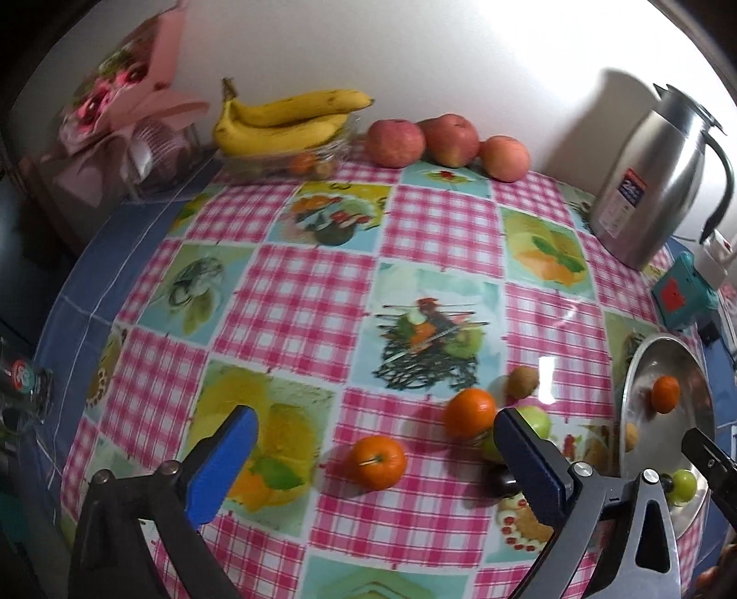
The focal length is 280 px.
* **distant one of the point at <356, 504>, the point at <322, 298>:** point at <322, 298>
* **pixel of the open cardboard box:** Not in view
* **pixel of the brown kiwi:** <523, 381>
* **true distance the point at <549, 499> to the point at <395, 548> (mm):** 139
